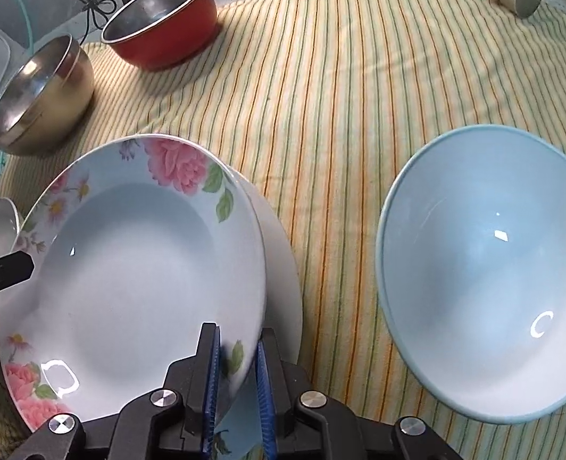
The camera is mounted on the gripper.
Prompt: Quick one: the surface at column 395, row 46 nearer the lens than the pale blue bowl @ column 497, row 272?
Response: Nope.

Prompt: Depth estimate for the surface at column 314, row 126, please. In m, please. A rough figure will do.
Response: 0.20

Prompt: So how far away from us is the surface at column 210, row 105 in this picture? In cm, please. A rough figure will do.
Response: 23

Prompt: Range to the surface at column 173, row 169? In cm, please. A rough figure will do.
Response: 16

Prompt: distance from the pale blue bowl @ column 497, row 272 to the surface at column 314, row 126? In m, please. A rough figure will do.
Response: 0.14

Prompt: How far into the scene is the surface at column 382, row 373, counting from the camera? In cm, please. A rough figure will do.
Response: 14

